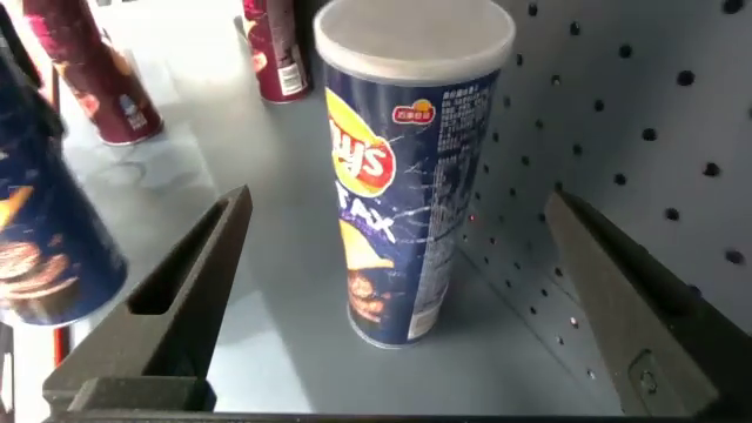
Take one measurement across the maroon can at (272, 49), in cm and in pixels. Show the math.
True span: about 4.9 cm
Opposite edges: (253, 53), (298, 44)
Span in pixels = sqrt((298 - 253)^2 + (53 - 44)^2) = 46 px
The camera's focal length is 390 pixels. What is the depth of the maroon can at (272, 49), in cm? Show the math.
Distance = focal length * true span / span in pixels = 390 * 4.9 / 46 = 41.5 cm
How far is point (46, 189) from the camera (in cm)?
17.6
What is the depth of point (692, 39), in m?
0.132
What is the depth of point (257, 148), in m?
0.401
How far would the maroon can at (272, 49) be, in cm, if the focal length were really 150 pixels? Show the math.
Distance = focal length * true span / span in pixels = 150 * 4.9 / 46 = 16.0 cm
